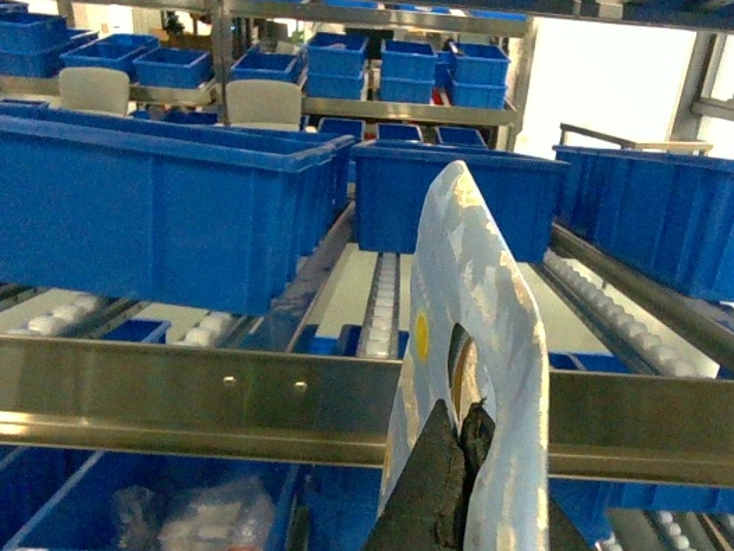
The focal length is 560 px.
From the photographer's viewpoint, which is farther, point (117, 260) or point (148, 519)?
point (148, 519)

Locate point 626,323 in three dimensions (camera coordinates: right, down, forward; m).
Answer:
(0.319, 0.060, 0.664)

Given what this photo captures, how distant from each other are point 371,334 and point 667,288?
0.425m

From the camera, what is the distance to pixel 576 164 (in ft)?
3.532

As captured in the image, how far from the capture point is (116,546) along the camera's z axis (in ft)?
3.063

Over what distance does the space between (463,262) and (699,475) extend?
48.8 centimetres

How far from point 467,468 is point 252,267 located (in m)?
0.525

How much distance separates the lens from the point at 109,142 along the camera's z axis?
54.7cm

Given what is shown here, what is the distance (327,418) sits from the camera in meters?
0.475

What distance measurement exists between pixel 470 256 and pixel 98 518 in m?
1.049

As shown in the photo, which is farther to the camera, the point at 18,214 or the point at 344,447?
the point at 18,214

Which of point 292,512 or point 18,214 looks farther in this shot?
point 292,512

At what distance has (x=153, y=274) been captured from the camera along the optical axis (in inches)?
23.48

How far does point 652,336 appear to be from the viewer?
63.5 centimetres

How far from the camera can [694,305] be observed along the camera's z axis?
2.200 feet

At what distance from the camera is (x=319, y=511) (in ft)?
2.739

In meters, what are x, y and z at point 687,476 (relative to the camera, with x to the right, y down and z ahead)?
(0.278, 0.175, 0.461)
